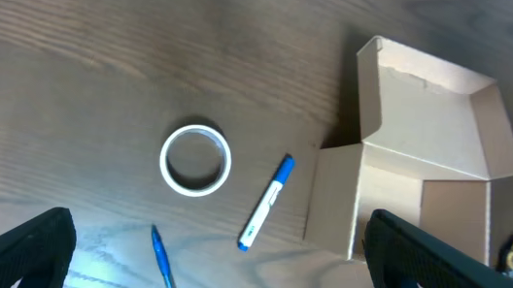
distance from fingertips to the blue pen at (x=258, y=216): 34.6 cm.
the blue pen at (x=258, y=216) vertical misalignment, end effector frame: 23.6 cm down.
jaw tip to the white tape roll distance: 32.3 cm.
